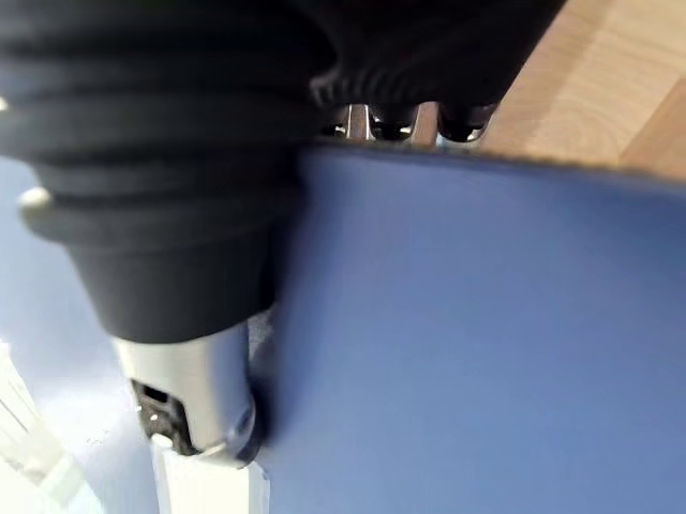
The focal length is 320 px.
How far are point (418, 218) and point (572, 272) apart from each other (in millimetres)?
33

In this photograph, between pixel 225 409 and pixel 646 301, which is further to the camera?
pixel 225 409

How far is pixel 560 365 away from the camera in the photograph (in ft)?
0.236

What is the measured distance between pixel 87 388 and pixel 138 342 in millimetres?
137

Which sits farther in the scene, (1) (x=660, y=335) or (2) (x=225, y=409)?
(2) (x=225, y=409)

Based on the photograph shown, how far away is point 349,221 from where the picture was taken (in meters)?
0.078

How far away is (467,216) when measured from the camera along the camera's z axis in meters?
0.069

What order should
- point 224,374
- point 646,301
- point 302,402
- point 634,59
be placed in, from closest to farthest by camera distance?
point 646,301 < point 224,374 < point 302,402 < point 634,59

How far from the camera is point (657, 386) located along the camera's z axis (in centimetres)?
6.5

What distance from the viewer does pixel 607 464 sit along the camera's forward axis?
74mm

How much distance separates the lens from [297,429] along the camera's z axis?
111 mm

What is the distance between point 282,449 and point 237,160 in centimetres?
10.1

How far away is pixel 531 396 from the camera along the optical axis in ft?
0.251

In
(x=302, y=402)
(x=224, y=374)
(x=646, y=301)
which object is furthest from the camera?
(x=302, y=402)

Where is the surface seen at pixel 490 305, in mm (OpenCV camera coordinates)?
(35, 8, 73)

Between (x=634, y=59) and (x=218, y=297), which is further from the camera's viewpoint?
(x=634, y=59)

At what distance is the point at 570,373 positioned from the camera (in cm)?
7.2

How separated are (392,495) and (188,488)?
81mm

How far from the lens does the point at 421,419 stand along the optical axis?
0.090m

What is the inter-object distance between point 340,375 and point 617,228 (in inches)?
2.91

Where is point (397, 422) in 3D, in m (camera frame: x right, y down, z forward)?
(0.018, 0.044, 0.093)

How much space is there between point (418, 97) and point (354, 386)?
95 millimetres

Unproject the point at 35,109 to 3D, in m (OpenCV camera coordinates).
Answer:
(-0.047, -0.025, 0.050)
